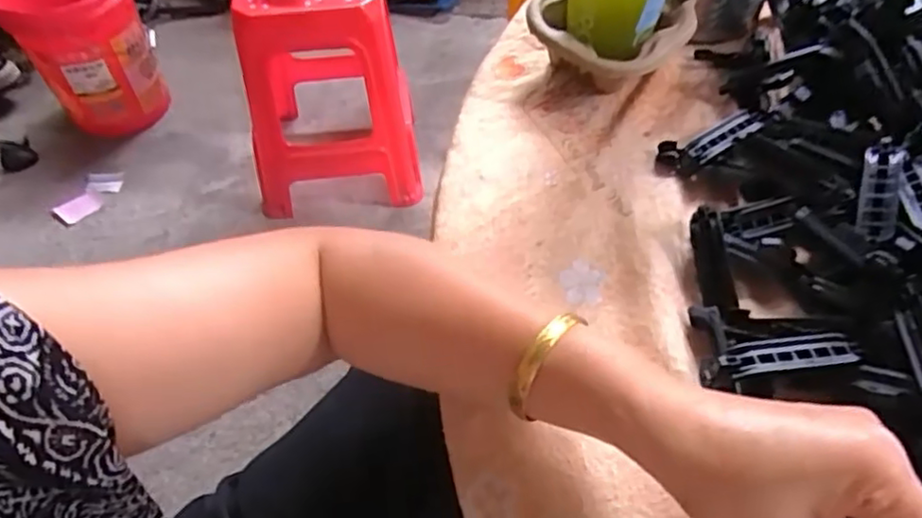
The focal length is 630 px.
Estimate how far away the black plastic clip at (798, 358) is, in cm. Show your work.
Endpoints: (718, 363), (856, 345)
Real size ~ 7.0 cm
Size in pixels = sqrt((856 - 718)**2 + (363 - 345)**2) = 139 px
Depth = focal length * real size / size in pixels = 630 * 7.0 / 139 = 31.7 cm
